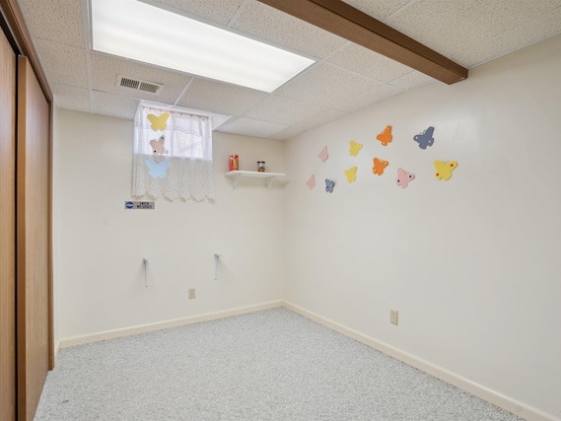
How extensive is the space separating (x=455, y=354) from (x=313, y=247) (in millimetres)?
1799

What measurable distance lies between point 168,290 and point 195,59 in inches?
94.4

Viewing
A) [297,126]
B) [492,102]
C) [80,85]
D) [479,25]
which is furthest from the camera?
[297,126]

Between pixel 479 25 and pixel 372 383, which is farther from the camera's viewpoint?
pixel 372 383

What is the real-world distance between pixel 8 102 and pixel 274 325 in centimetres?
292

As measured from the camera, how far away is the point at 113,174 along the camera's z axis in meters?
3.25

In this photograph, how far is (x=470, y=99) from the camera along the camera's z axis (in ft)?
7.31

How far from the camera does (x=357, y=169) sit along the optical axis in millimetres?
3136

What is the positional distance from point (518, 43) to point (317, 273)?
266cm

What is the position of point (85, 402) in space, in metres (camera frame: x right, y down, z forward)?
(-1.28, 1.26, 2.10)

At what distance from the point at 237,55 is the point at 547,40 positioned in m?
1.90

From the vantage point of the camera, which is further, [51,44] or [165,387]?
[165,387]

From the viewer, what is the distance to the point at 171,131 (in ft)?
11.2

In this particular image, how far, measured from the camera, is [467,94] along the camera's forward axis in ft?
7.37

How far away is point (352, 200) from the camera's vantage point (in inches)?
126

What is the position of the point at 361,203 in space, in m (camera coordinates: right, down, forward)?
(0.79, -0.07, 3.09)

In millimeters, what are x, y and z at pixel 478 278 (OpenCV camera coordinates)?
(1367, 469, 2176)

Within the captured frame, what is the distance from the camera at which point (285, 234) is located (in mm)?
4253

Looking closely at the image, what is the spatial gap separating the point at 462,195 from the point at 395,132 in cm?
81

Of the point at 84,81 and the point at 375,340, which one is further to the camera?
the point at 375,340

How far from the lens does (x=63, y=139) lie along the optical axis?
9.95ft

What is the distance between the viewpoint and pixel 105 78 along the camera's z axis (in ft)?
7.78

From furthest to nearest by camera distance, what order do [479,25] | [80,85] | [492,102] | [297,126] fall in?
[297,126] > [80,85] > [492,102] > [479,25]
